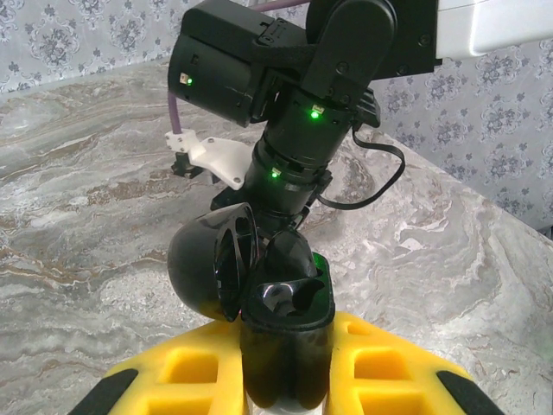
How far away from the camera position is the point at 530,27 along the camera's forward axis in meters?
0.164

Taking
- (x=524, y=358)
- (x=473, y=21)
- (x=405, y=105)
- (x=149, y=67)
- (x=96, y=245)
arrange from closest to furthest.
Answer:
1. (x=473, y=21)
2. (x=96, y=245)
3. (x=524, y=358)
4. (x=149, y=67)
5. (x=405, y=105)

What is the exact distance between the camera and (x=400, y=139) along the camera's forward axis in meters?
0.711

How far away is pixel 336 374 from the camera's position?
62 millimetres

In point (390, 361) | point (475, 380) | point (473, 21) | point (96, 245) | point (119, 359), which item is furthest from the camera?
point (475, 380)

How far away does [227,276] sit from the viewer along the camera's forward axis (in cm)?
7.4

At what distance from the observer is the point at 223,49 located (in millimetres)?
214

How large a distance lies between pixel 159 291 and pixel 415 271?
11.87 inches

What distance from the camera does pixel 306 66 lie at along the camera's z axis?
197 millimetres

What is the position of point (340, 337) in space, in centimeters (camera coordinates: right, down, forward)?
(1.3, 2.8, 7.3)

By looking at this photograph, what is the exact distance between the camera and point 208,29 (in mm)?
208

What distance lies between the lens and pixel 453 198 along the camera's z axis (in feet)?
1.837

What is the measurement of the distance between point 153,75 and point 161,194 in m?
0.264

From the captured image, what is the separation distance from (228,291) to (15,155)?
1.348ft

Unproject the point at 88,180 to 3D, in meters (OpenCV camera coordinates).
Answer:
(-0.213, -0.031, 0.372)

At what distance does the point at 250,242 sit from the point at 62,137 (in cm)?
41.6

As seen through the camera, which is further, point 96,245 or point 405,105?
point 405,105

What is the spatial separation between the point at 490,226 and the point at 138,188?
52.3 cm

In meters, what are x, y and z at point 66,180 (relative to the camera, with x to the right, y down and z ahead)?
(-0.233, -0.030, 0.364)

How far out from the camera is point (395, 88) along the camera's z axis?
0.669 metres

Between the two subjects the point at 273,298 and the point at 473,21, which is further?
the point at 473,21

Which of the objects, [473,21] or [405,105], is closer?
[473,21]

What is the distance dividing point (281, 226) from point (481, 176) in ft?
1.790
